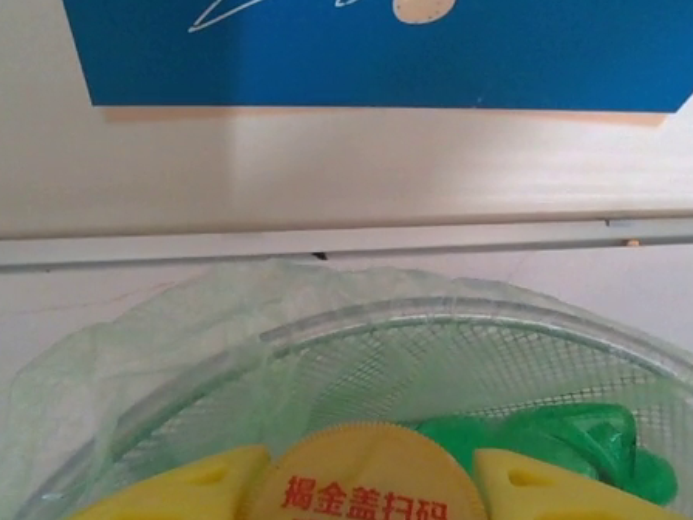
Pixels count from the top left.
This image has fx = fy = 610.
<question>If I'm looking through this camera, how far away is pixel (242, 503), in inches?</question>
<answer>2.9 inches</answer>
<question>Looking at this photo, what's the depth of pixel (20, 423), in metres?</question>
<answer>0.128 metres</answer>
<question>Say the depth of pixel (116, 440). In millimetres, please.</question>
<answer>137 millimetres</answer>
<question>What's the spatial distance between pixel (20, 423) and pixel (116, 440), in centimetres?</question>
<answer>2.0 centimetres</answer>
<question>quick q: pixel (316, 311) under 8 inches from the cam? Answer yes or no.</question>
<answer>yes</answer>
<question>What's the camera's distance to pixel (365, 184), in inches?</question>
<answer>19.1 inches</answer>
